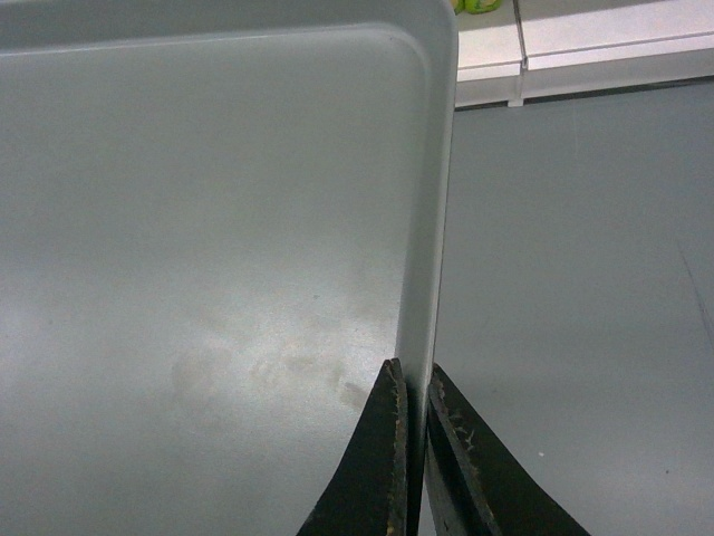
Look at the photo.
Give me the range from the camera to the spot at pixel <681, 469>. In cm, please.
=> 79 centimeters
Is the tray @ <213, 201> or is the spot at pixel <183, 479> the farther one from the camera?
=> the tray @ <213, 201>
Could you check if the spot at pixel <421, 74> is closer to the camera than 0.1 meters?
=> no
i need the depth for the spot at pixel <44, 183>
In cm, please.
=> 15 centimeters
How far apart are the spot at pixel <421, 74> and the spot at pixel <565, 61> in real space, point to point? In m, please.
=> 1.17 meters
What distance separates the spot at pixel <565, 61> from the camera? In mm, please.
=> 1100 millimeters
